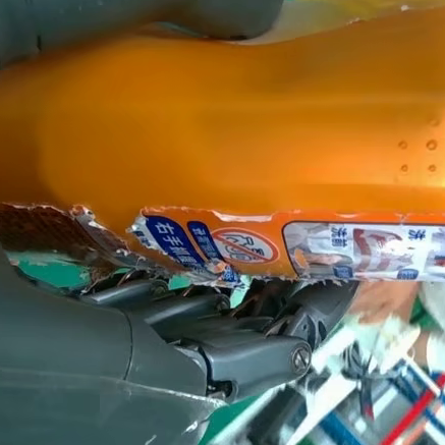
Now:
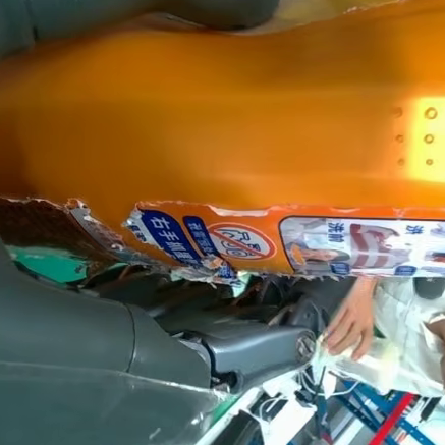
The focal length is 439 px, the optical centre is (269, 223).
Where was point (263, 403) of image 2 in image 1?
[309, 378]
